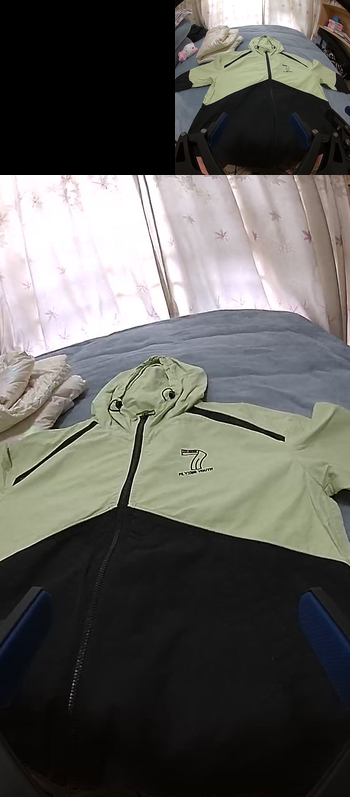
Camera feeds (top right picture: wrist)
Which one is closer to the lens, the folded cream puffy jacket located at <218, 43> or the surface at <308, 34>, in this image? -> the folded cream puffy jacket located at <218, 43>
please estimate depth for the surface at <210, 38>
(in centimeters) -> 40.8 centimeters
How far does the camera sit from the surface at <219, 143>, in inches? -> 7.3 inches
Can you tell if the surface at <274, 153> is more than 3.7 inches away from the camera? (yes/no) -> yes
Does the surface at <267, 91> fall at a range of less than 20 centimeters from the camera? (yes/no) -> no
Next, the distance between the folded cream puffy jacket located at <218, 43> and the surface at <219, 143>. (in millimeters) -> 498 millimeters
